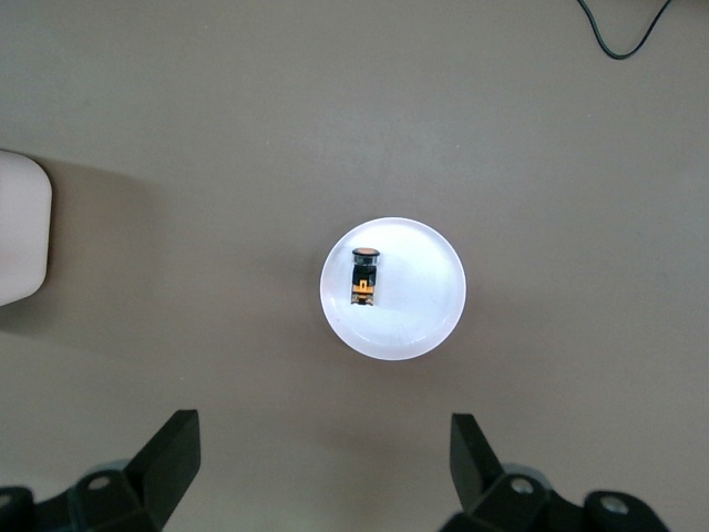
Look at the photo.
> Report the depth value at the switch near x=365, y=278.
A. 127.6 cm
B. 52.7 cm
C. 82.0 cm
B.
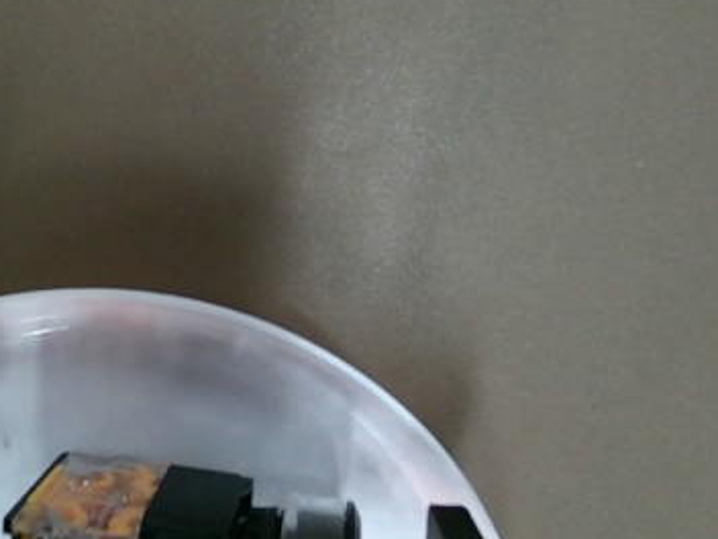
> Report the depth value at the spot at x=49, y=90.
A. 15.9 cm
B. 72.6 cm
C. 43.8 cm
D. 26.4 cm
A.
